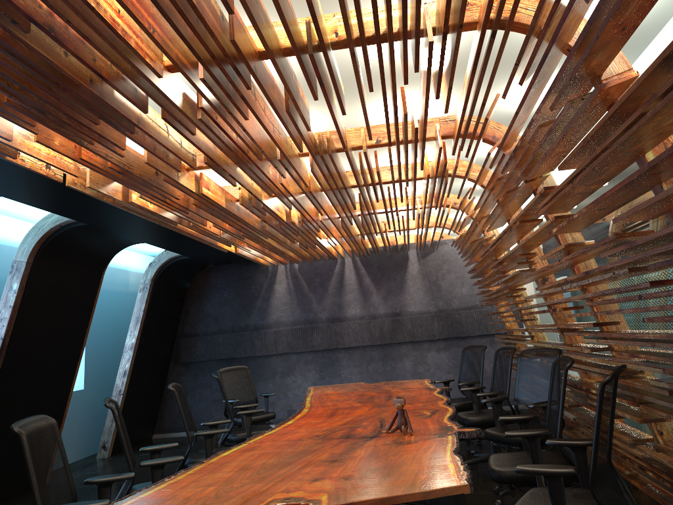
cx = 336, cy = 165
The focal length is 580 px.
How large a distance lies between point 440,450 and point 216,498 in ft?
4.37

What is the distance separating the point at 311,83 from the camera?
331 centimetres

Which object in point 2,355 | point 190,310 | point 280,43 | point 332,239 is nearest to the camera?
point 280,43

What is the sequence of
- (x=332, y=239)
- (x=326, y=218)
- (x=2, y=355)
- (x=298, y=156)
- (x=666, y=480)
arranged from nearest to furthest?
(x=666, y=480) → (x=298, y=156) → (x=2, y=355) → (x=326, y=218) → (x=332, y=239)

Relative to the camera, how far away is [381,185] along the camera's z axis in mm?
5772

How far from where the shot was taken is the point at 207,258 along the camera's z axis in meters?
10.3

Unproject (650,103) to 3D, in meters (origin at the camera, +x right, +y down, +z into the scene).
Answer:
(1.24, -0.25, 2.28)

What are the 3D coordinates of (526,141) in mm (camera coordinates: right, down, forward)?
(1339, -176, 4071)

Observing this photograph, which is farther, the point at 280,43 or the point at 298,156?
the point at 298,156

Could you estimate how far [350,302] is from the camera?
10.9 metres

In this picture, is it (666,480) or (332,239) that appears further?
(332,239)

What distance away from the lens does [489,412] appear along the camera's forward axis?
620cm

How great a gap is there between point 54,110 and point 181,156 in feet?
3.75

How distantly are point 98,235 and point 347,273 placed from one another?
5.05 metres

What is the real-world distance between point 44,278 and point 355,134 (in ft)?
14.5

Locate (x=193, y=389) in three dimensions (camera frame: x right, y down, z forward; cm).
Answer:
(-269, 420, 1083)

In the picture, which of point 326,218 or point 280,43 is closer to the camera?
point 280,43

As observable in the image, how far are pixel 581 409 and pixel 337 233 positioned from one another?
4.21 meters

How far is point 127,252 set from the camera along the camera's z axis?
11.6 meters

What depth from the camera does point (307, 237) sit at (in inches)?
339

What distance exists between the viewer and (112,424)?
9233 mm

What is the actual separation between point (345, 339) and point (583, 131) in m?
8.21

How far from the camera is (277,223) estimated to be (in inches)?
300
